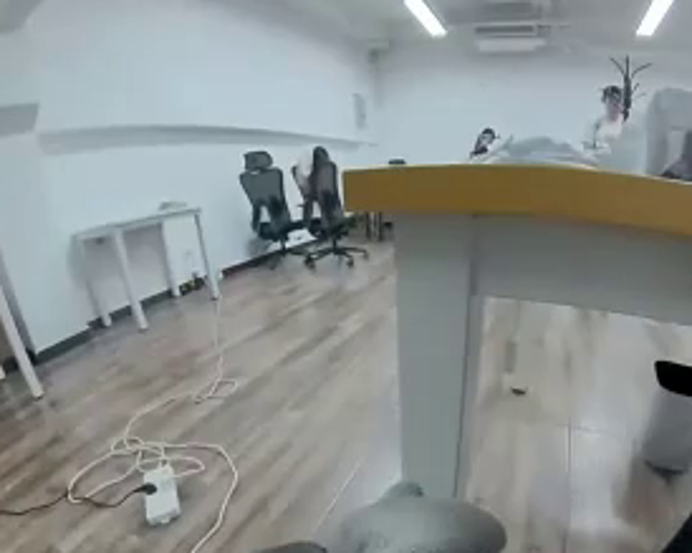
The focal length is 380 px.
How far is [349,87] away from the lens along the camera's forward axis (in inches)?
219.52

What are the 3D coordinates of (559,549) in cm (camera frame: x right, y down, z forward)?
(49.7, 59.3, 63.6)

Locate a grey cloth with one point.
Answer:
(392, 541)

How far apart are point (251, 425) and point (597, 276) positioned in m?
1.319

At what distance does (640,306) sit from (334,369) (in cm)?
157.1

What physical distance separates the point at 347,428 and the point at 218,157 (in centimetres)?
331.8

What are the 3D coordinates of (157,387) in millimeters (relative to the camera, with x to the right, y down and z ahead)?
(-904, 482, 1670)

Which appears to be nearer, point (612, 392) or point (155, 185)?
point (612, 392)

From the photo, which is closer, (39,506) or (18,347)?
(39,506)

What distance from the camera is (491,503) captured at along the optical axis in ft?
2.660

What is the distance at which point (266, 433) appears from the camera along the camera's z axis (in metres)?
1.234

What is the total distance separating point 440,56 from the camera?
5342mm

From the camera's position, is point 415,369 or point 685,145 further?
point 685,145

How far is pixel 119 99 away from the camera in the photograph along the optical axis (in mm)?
2803

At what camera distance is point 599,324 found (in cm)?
196.9

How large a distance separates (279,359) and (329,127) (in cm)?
414.9

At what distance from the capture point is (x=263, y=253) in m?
4.443

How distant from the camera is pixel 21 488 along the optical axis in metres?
0.998
